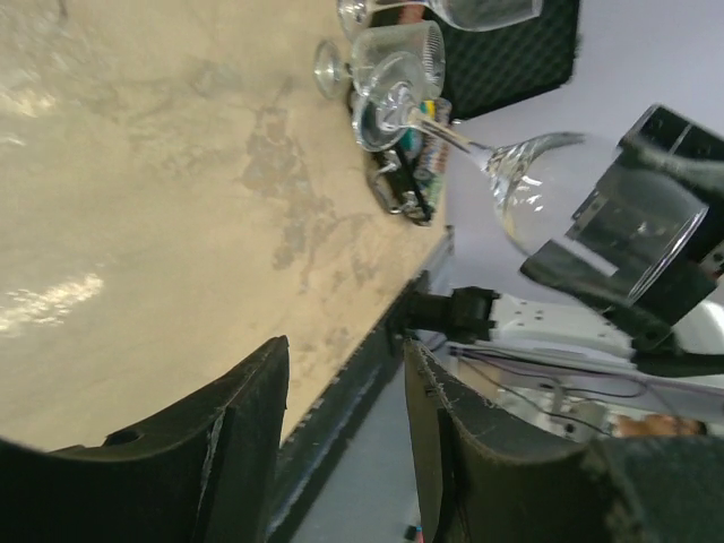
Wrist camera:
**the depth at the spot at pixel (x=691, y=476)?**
around 3.1 centimeters

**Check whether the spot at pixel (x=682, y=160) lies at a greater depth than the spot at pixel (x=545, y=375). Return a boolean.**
false

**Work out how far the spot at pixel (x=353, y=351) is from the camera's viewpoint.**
around 59.1 centimeters

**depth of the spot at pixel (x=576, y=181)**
around 24.2 centimeters

